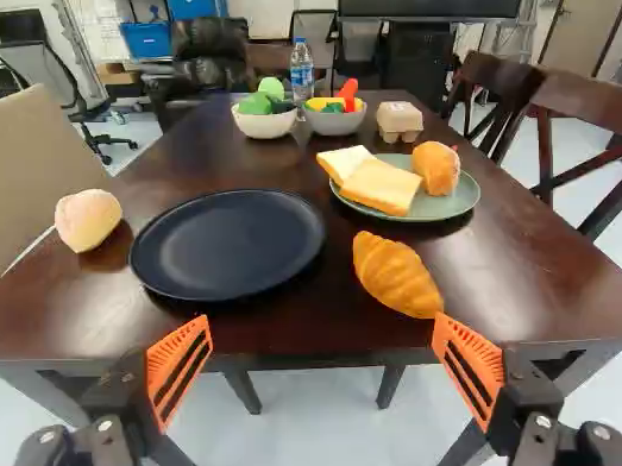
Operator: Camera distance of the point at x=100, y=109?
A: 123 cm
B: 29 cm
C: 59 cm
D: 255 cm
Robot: D
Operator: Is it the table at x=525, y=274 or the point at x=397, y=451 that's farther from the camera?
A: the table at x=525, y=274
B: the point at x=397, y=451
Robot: B
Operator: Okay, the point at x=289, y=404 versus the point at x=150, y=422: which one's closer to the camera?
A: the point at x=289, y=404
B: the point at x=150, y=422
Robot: B
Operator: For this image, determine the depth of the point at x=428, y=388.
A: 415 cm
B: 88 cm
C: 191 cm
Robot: B
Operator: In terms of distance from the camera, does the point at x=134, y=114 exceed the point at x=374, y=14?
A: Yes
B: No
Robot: A
